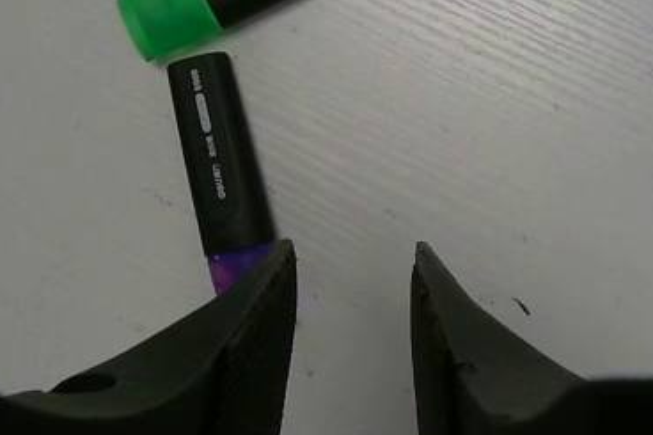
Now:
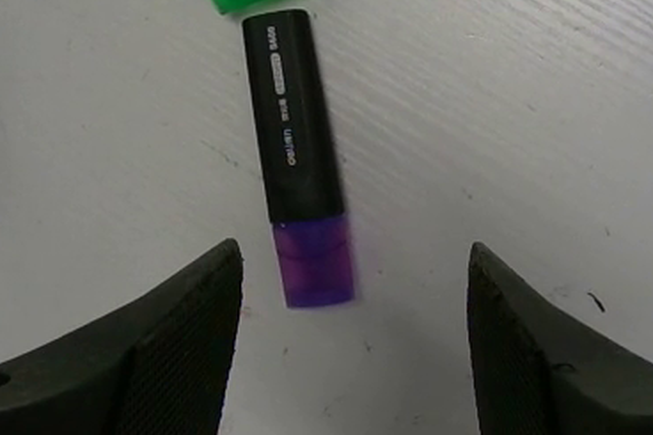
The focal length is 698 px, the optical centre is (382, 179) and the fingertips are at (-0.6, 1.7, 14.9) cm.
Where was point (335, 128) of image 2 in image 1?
[262, 162]
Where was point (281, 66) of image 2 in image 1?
[206, 106]
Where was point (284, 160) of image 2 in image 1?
[215, 194]
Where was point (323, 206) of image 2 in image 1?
[255, 236]
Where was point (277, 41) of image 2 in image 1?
[201, 83]
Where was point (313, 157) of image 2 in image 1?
[242, 190]
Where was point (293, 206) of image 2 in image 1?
[225, 238]
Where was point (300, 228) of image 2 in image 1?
[234, 258]
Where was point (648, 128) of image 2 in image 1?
[551, 139]
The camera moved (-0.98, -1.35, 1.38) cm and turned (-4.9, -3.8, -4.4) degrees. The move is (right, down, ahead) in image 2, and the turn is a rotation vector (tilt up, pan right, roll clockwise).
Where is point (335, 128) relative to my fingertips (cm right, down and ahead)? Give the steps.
Match in image 1: (262, 162)
Lens distortion: small
Without the rotation = (262, 162) rotated by (4.9, 3.8, 4.4) degrees = (313, 95)
Disparity in y = 95 - 128 = -33 px
Pixels from centre = 95 - 179 = -84 px
Depth = (focal length · move down - pixels from centre · move ahead) / disparity = (698 · (-1.35) - (-84) · 1.38) / (-33) = (-942.3 - (-115.92)) / (-33) = -826.38 / (-33) = 25.0 cm
Right of the camera = (x - centre x) · depth / focal length = (335 - 382) · 25.0 / 698 = -1.7 cm
Down from the camera = (y - centre y) · depth / focal length = (128 - 179) · 25.0 / 698 = -1.8 cm
Offset = (right, down, depth) - fingertips = (-1.7, -1.8, 25.0) - (-0.6, 1.7, 14.9) = (-1.1, -3.5, 10.1) cm
Would closing now pinch that exact spot? no
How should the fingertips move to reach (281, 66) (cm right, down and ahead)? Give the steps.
Match in image 1: (206, 106)
Lens distortion: small
Without the rotation = (206, 106) rotated by (4.9, 3.8, 4.4) degrees = (261, 35)
Disparity in y = 35 - 66 = -31 px
Pixels from centre = 35 - 179 = -144 px
Depth = (focal length · move down - pixels from centre · move ahead) / disparity = (698 · (-1.35) - (-144) · 1.38) / (-31) = (-942.3 - (-198.72)) / (-31) = -743.58 / (-31) = 24.0 cm
Right of the camera = (x - centre x) · depth / focal length = (281 - 382) · 24.0 / 698 = -3.5 cm
Down from the camera = (y - centre y) · depth / focal length = (66 - 179) · 24.0 / 698 = -3.9 cm
Offset = (right, down, depth) - fingertips = (-3.5, -3.9, 24.0) - (-0.6, 1.7, 14.9) = (-2.9, -5.6, 9.1) cm
Would closing now pinch that exact spot? no
